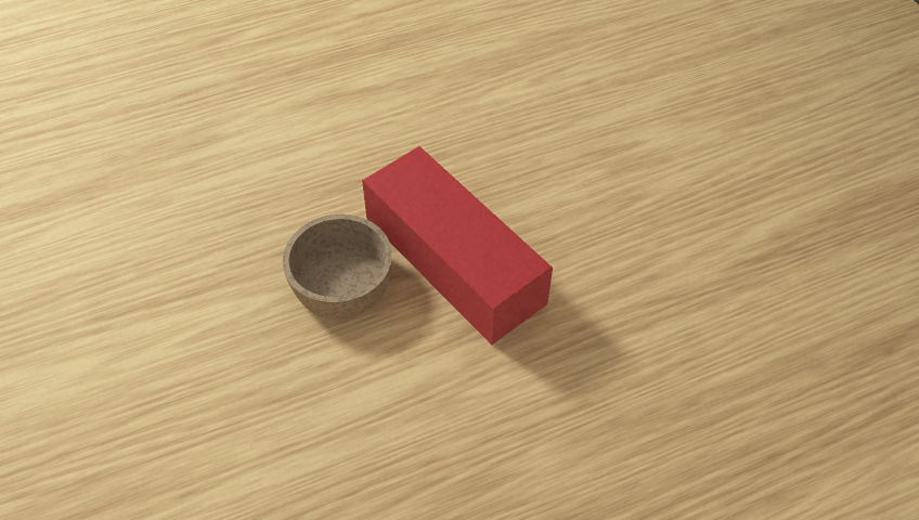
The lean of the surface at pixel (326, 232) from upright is 8 deg.
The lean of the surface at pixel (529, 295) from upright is 0 deg.
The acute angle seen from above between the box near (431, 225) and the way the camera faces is 40 deg.
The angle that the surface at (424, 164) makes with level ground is 0 deg.
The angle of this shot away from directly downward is 36 deg.
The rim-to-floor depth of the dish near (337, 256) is 2.7 cm.
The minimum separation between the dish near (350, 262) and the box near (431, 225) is 1.0 cm.
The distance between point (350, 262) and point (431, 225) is 8.0 cm.
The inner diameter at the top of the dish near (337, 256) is 7.3 cm.
